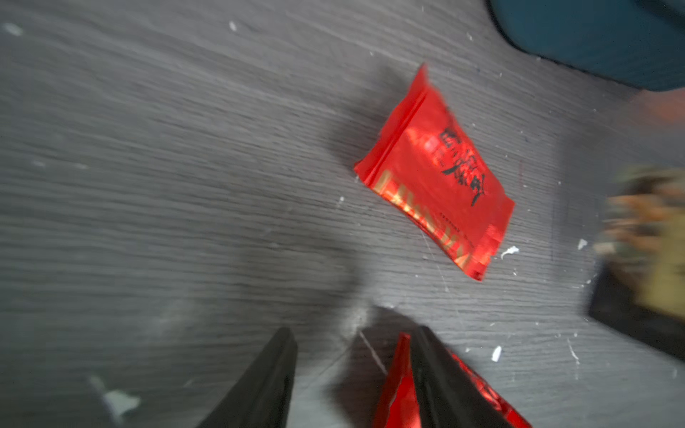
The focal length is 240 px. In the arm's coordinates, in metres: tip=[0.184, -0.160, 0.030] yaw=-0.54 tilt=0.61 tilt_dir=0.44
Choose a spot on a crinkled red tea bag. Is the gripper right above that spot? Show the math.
Crinkled red tea bag: at (424, 168)
Going straight down, the gripper lands at: (332, 322)
Error right in the picture ~ 0.034 m
Error up in the picture ~ 0.066 m
Picture right, in the arm's axes = (cos(yaw), sin(yaw)) = (cos(-0.54), sin(-0.54)) = (0.858, -0.514)
Picture up, in the arm's axes = (-sin(yaw), cos(yaw)) = (0.514, 0.858)
Move = error right * picture right + error up * picture up = 0.034 * (0.858, -0.514) + 0.066 * (0.514, 0.858) = (0.063, 0.039) m
Goal = tip + move = (0.184, -0.160) + (0.063, 0.039) = (0.247, -0.121) m
Distance to move = sqrt(0.063**2 + 0.039**2) = 0.074 m
Lined up (within 0.02 m)? 0.074 >= 0.02, so no
